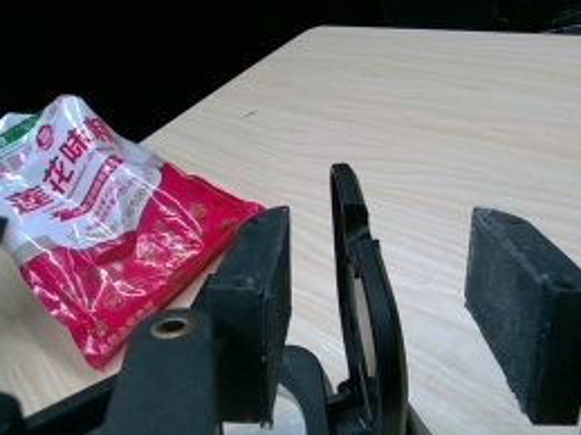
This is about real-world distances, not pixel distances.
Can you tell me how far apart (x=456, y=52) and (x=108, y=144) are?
35.5 centimetres

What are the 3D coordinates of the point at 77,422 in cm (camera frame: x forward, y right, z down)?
(6.8, -2.8, 2.7)

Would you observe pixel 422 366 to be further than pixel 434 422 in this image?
Yes

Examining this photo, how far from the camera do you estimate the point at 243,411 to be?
77mm

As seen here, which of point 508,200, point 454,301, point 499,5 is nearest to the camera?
point 454,301

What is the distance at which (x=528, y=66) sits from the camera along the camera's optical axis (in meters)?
0.43

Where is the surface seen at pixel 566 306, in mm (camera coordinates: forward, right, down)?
(66, 40, 13)

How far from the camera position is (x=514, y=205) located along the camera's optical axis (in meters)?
0.31

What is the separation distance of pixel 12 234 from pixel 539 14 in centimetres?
186.3

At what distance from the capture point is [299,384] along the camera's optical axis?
0.17 m

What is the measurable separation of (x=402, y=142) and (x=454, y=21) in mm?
1246

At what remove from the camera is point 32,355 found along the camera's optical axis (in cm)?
37.1

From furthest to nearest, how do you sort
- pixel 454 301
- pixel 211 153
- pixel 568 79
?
1. pixel 211 153
2. pixel 568 79
3. pixel 454 301

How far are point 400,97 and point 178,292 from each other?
0.28m

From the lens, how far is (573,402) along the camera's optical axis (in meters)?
0.07

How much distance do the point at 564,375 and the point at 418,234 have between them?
0.26m

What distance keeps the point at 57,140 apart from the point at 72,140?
15 mm

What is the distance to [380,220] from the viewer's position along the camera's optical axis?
34.7cm

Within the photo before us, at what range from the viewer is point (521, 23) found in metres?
1.63

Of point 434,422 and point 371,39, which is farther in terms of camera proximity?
point 371,39

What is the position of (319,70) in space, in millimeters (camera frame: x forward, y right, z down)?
(580, 36, -176)

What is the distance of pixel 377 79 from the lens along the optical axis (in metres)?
0.51

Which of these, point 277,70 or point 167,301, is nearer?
point 167,301
